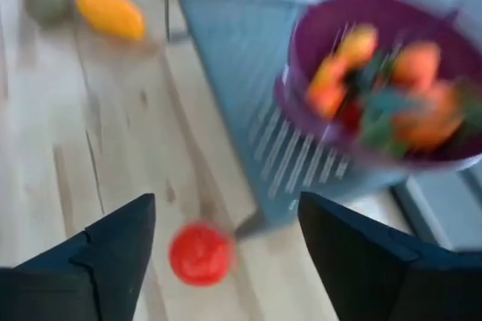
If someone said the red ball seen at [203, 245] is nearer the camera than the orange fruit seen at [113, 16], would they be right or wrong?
Right
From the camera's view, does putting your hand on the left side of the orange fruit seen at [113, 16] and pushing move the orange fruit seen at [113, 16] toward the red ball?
Yes
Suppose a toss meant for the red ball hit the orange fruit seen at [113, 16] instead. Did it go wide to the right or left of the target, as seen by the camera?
Left
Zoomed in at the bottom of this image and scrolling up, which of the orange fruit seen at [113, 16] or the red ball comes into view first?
The red ball
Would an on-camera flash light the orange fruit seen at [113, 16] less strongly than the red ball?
Yes
